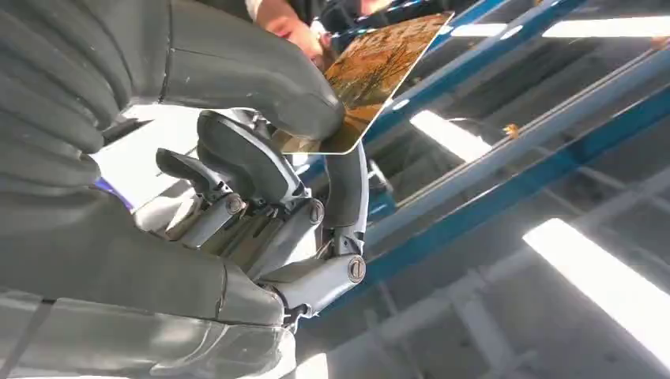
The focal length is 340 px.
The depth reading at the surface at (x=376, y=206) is 8ft.
